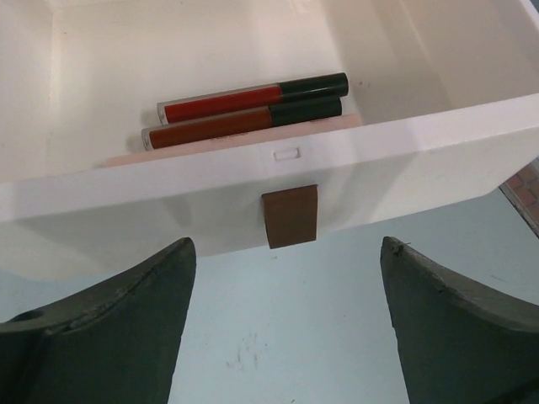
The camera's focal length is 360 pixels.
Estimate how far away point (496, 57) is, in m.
0.17
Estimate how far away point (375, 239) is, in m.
0.34
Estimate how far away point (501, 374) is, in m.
0.06
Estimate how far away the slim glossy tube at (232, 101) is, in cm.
19.8
